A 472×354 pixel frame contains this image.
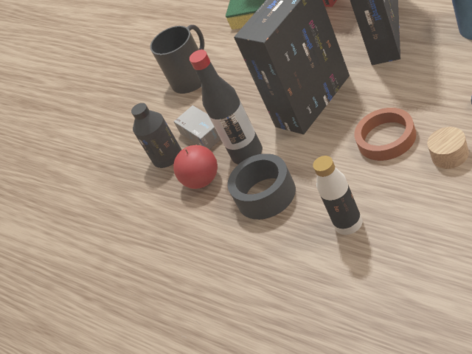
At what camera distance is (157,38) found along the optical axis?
5.756ft

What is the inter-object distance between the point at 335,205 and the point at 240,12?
64.3 centimetres

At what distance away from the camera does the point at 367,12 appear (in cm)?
153.6

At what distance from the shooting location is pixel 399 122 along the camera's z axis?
1494 mm

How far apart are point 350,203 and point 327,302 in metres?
0.15

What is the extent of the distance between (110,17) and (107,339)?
92.6 centimetres

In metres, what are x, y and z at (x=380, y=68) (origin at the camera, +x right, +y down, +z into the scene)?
(0.262, -0.198, 1.609)

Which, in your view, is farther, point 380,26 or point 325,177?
point 380,26

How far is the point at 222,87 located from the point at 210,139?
17.5 cm

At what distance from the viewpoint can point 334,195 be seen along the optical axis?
51.52 inches

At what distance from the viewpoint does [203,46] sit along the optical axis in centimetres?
180.1

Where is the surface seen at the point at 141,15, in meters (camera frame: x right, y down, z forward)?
(-0.218, -0.370, 2.029)

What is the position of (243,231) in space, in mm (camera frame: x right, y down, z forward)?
(13, 89, 1457)

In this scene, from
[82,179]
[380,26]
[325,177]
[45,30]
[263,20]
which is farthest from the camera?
[45,30]

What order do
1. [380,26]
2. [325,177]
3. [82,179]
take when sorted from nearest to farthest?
[325,177], [380,26], [82,179]

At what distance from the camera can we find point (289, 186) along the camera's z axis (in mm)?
1452

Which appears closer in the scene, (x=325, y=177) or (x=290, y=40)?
(x=325, y=177)

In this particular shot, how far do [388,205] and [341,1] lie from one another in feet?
1.88

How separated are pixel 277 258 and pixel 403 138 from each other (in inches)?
11.22

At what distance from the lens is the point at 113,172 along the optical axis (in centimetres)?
168.2

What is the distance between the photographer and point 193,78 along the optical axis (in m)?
1.75

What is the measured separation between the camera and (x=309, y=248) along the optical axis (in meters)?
1.38

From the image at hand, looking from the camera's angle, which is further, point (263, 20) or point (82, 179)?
point (82, 179)
